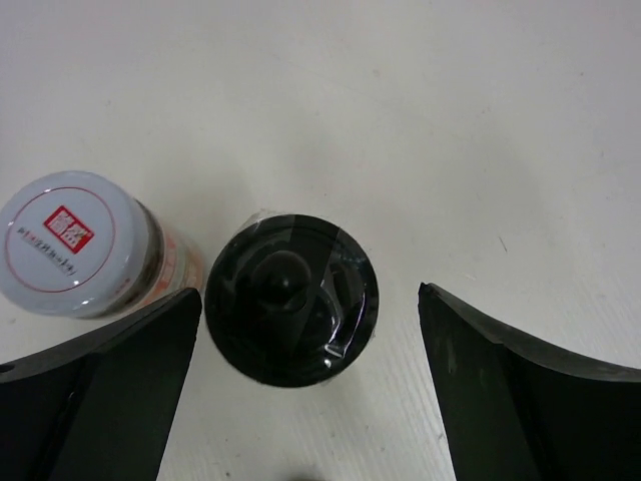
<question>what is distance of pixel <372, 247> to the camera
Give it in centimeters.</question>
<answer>25 cm</answer>
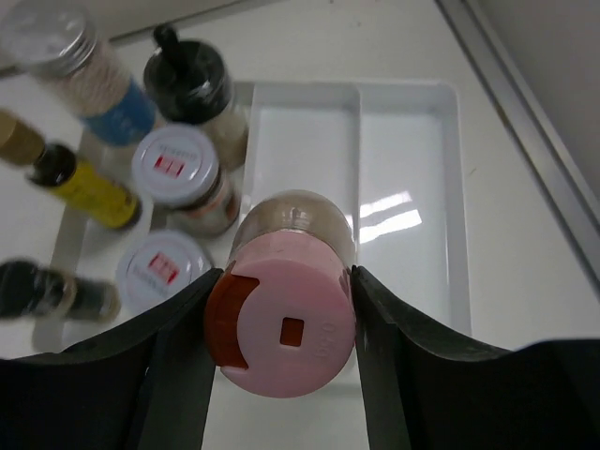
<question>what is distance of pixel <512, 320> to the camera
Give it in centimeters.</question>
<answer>32 cm</answer>
